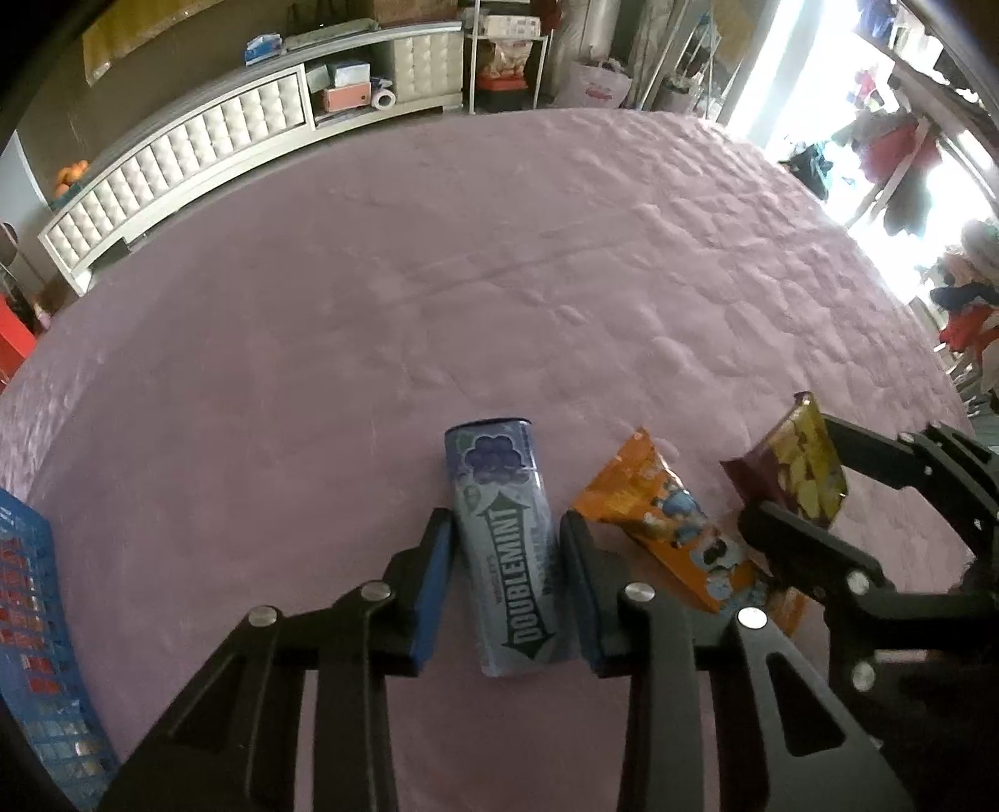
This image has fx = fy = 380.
Along the camera's viewing axis, the purple bed cover at pixel (437, 263) is 0.172m out.
Along the camera's viewing axis, the orange snack bag at pixel (662, 525) is 0.106m out.
Along the camera's viewing axis, the Doublemint gum pack at pixel (504, 550) is 0.104m out.
In reality, the Doublemint gum pack at pixel (504, 550) is 0.027m wide.
